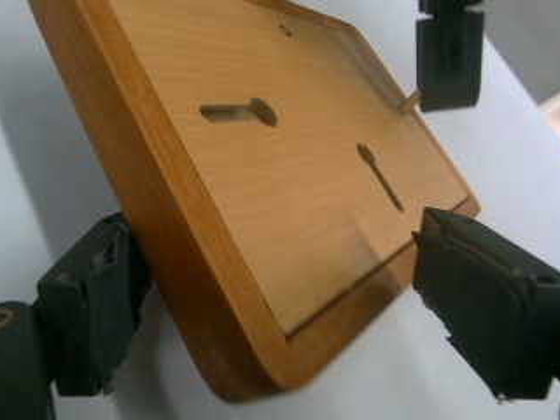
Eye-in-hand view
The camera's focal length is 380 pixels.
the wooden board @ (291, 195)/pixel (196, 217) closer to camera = Pixel (196, 217).
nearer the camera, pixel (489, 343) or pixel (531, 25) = Pixel (489, 343).
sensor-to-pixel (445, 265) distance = 87 mm.
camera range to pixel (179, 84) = 79 mm.
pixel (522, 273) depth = 69 mm.
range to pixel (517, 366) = 70 mm.
